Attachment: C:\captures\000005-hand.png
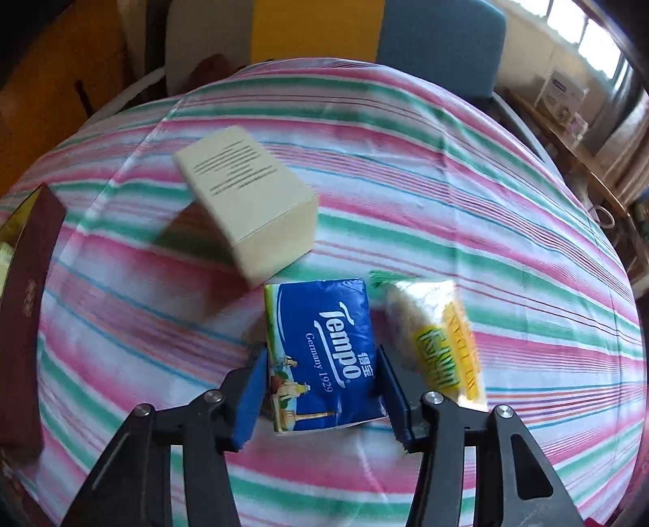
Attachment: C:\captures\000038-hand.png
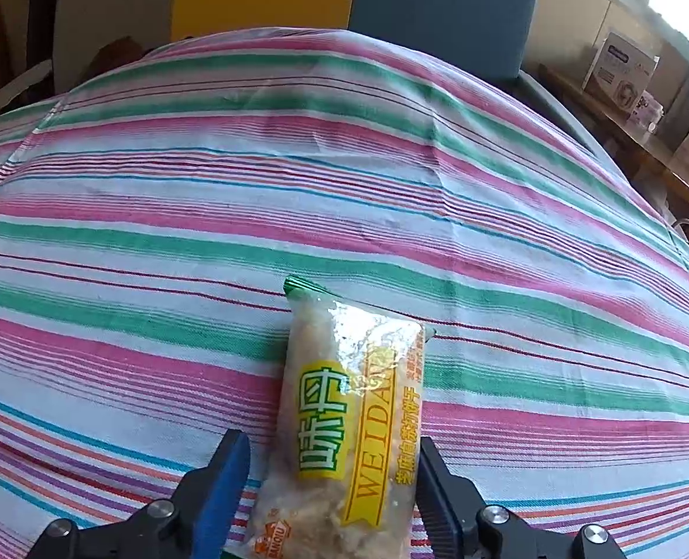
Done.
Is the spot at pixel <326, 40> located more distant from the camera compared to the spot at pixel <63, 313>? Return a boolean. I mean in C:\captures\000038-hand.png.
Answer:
True
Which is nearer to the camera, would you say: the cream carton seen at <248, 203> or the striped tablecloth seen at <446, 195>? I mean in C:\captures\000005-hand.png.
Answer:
The cream carton sits closer.
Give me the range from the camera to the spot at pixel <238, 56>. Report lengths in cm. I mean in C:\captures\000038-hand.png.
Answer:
About 23.5 centimeters from the camera.
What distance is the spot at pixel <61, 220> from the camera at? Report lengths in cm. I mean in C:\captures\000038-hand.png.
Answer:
Depth: 15.7 centimeters.
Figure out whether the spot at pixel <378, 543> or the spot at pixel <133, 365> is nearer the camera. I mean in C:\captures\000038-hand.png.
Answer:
It looks like the spot at pixel <378, 543> is nearer.
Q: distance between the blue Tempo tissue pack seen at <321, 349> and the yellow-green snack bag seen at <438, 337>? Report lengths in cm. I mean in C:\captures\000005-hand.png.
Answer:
Roughly 5.5 centimeters in a straight line.
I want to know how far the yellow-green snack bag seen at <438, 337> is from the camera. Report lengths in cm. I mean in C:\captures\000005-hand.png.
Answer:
About 10.4 centimeters from the camera.
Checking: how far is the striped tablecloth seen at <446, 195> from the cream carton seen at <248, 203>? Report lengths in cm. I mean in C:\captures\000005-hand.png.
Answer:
About 15.5 centimeters, straight-line.
